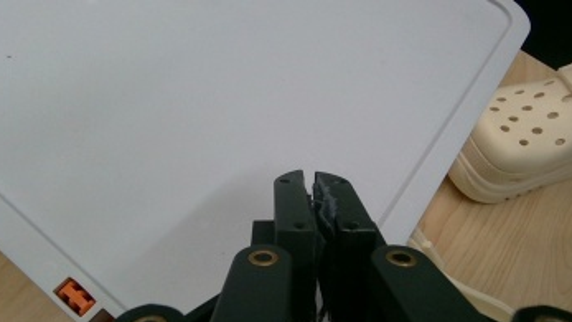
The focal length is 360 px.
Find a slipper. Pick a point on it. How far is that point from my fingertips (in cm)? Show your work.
Where the fingertips would meet: at (305, 204), depth ≈ 11.2 cm
Slipper: at (546, 136), depth ≈ 30.5 cm
Forward = object depth − fingertip depth = 30.5 − 11.2 = 19.3 cm
Right of the fingertips ≈ 22.5 cm
Down from the fingertips ≈ -5.5 cm
Total distance = √(forward² + right² + down²) = √(19.3² + 22.5² + (-5.5)²) = 30.1 cm
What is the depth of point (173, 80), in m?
0.130
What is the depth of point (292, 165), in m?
0.123
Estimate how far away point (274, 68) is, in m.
0.142
